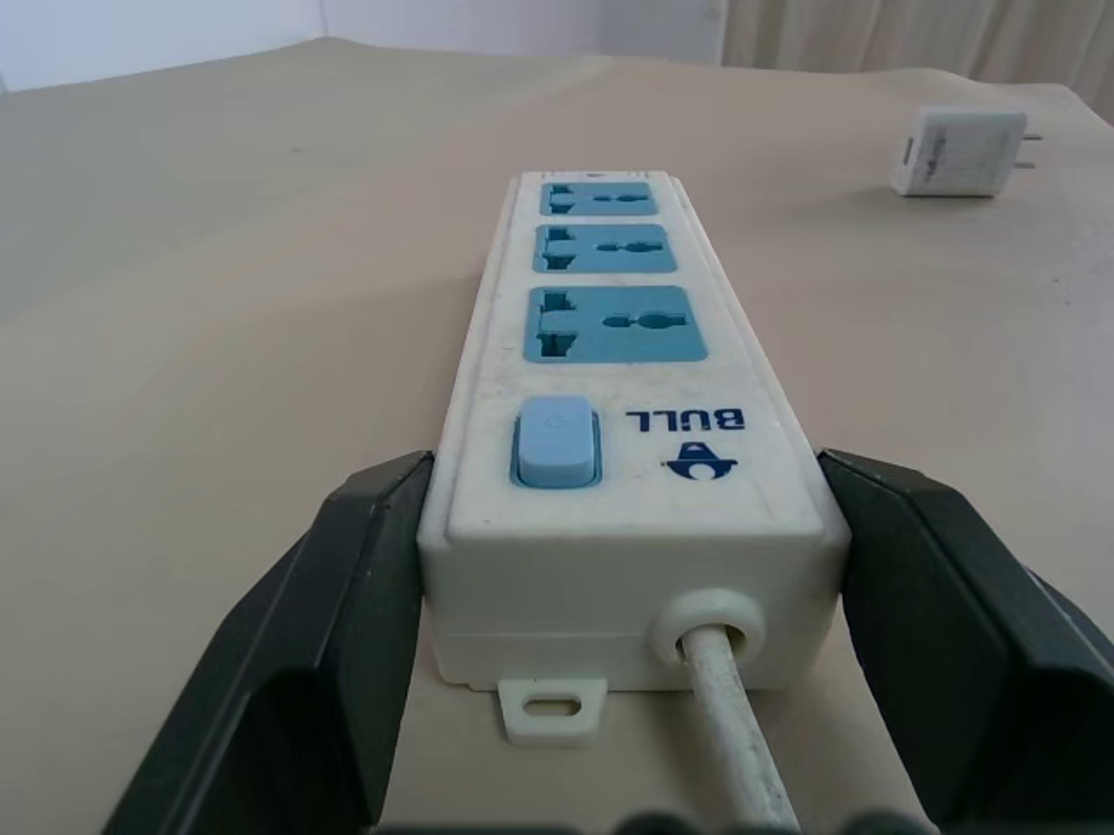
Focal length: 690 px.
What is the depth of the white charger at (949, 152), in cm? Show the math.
Real size ≈ 5.0 cm
Opposite edges: (902, 152), (1017, 152)
Apparent size = 1017 − 902 = 115 px
Depth = focal length × real size ÷ apparent size = 690 × 5.0 ÷ 115 = 30.0 cm
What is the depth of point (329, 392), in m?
0.171
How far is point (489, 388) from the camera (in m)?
0.117
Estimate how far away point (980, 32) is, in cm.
131.3
